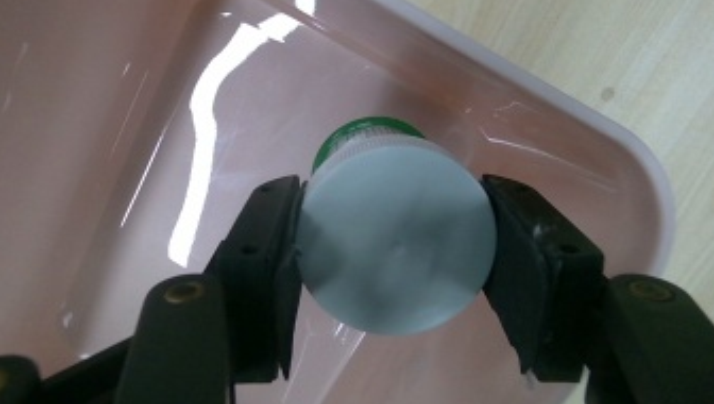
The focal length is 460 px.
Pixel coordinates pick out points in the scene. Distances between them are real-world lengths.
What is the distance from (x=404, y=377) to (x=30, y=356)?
0.632 feet

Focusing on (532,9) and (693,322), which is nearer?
(693,322)

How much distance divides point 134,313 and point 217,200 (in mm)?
77

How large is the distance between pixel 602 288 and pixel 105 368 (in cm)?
7.6

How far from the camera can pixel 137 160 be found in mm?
215

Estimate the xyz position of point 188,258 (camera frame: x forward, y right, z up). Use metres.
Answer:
(0.229, -0.084, -0.028)

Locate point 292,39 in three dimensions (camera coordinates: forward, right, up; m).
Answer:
(0.202, -0.029, 0.073)

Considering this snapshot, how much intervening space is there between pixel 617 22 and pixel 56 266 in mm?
291

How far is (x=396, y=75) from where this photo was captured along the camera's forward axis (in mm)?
209

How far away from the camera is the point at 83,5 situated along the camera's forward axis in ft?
0.63

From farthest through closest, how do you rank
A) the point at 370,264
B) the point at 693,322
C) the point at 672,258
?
the point at 672,258 > the point at 370,264 > the point at 693,322

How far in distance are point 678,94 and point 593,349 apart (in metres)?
0.19

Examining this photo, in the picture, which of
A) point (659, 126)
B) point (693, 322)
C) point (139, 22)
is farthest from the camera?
point (659, 126)

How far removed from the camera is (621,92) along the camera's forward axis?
0.21m

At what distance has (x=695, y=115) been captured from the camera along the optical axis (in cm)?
22.0

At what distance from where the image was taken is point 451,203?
3.59 inches

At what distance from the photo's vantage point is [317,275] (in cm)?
9.3

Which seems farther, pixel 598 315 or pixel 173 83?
pixel 173 83

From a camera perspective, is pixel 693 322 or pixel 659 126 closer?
pixel 693 322

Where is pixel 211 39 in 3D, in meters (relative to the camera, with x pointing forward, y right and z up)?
(0.201, -0.065, 0.073)

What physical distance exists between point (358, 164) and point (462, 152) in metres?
0.14

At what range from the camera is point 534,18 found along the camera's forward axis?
0.668 feet

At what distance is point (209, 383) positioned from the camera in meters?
0.05
